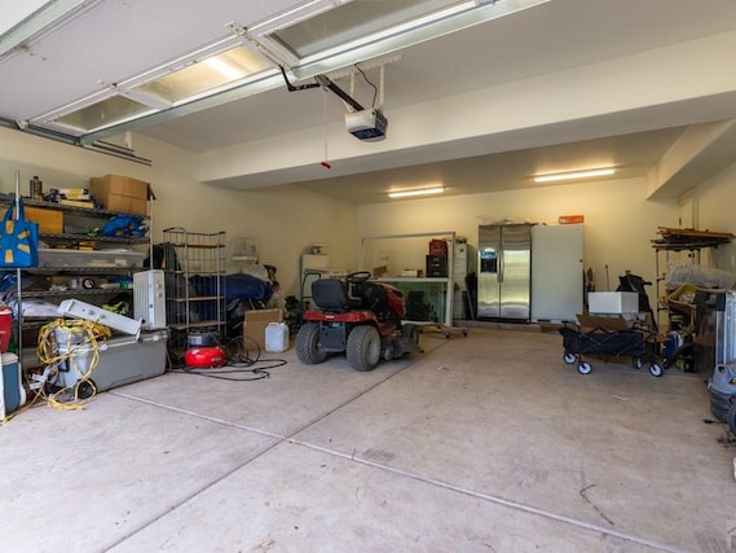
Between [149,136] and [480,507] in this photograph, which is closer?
[480,507]

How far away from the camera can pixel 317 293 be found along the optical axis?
415 centimetres

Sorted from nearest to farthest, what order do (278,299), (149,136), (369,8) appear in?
(369,8) < (149,136) < (278,299)

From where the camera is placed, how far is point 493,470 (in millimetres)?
2012

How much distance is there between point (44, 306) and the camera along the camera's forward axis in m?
3.49

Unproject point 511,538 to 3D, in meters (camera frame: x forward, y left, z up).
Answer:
(1.51, -0.57, -1.04)

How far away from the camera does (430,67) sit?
10.5 feet

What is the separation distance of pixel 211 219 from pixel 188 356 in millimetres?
2495

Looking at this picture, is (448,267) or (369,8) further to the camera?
(448,267)

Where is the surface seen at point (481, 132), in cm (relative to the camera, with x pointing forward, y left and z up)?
(365, -109, 138)

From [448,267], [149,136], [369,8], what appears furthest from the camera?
[448,267]

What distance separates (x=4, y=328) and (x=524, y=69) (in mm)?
4586

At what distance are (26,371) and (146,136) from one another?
302 centimetres

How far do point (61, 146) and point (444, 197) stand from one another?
22.4 feet

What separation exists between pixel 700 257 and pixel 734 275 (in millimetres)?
2053

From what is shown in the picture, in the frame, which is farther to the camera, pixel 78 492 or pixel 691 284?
pixel 691 284

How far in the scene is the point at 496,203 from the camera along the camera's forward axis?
26.7 feet

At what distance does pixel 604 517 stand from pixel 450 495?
0.65 m

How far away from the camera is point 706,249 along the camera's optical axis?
17.7 feet

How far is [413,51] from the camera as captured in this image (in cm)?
295

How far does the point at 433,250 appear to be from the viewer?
788cm

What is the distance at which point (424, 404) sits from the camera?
117 inches

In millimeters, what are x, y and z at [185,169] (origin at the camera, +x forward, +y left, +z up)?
(5343, 2591, 1523)
